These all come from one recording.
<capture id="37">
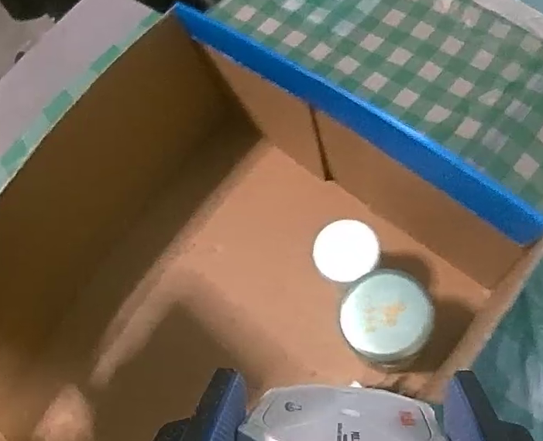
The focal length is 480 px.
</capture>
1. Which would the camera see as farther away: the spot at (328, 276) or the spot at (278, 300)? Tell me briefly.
The more distant is the spot at (278, 300).
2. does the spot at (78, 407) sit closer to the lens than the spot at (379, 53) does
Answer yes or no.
yes
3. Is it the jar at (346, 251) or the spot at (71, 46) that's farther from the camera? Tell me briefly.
The spot at (71, 46) is more distant.
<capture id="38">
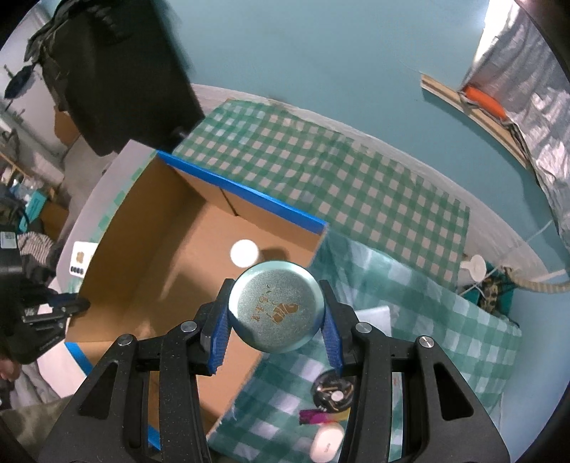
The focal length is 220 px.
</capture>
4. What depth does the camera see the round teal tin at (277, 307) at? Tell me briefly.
3.9 in from the camera.
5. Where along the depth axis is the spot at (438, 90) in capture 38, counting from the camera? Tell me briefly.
Somewhere near 13.7 in.
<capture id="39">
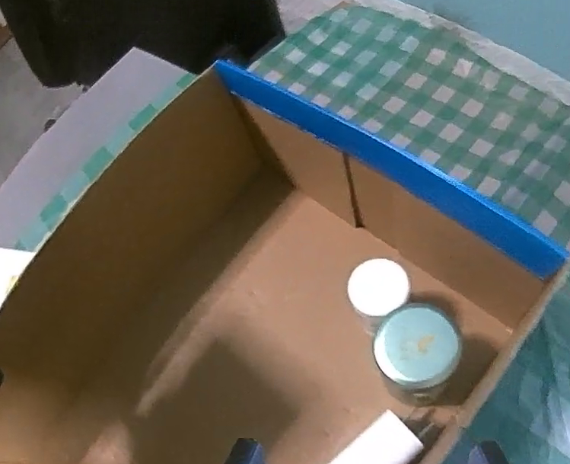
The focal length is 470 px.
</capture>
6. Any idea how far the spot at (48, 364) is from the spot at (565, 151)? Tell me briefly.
About 29.2 in apart.
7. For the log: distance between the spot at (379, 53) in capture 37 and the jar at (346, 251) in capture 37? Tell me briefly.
About 24.7 in apart.
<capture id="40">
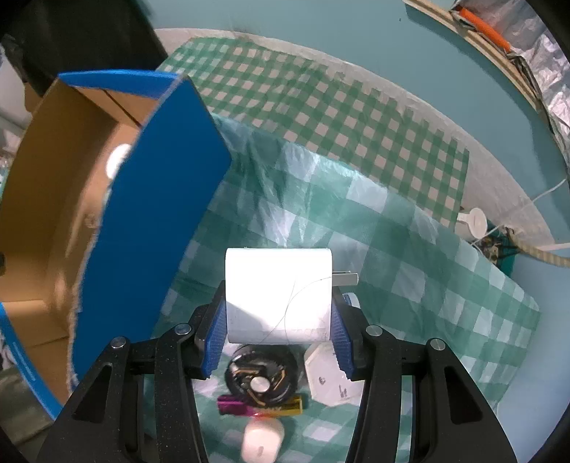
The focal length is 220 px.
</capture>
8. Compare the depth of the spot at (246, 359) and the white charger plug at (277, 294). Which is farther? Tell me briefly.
It would be the spot at (246, 359).
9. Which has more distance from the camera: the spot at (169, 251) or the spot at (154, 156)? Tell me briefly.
The farther one is the spot at (169, 251).
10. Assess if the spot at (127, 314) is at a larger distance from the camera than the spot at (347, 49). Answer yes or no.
no
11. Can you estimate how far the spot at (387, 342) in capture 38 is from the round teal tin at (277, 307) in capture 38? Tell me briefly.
Around 2.1 in, point to point.
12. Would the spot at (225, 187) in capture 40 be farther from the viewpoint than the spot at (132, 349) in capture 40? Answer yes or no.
yes
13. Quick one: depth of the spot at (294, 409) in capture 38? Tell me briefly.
About 8.6 in.
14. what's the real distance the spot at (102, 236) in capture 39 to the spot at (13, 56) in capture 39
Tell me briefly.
Straight line: 96.1 in.
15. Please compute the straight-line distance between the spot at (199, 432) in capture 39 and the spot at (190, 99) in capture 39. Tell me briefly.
Around 8.1 in.
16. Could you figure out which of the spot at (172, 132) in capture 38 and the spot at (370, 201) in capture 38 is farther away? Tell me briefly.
The spot at (172, 132) in capture 38.
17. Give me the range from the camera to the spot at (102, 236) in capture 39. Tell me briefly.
The spot at (102, 236) in capture 39 sits about 10.7 in away.
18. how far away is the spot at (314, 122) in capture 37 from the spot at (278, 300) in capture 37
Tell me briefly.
Approximately 4.2 in.
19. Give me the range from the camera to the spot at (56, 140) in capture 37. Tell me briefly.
Maybe 9.3 in.
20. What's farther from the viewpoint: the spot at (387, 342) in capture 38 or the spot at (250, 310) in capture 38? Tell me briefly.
I think the spot at (250, 310) in capture 38.
